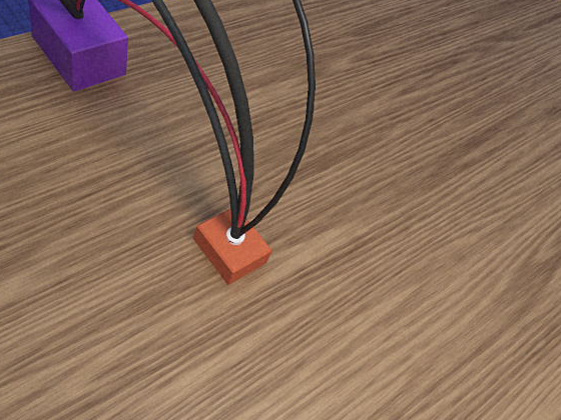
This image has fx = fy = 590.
depth from camera for the surface at (527, 171)
No need to be exact. Answer: approximately 83 centimetres
Distance from camera: which is greater, the surface at (20, 9) or the surface at (554, 180)? Answer: the surface at (20, 9)
how far away is the surface at (220, 144) from the camera in this shot
No need to be exact. Answer: approximately 53 centimetres
Give me the range from the camera to the surface at (46, 13). No need to be exact. Answer: approximately 68 centimetres
Work out which of the surface at (109, 3) and the surface at (62, 0) is closer to the camera. Answer: the surface at (62, 0)
Q: distance between the surface at (46, 13) and the surface at (20, 9)? No need to be exact. Answer: approximately 155 centimetres
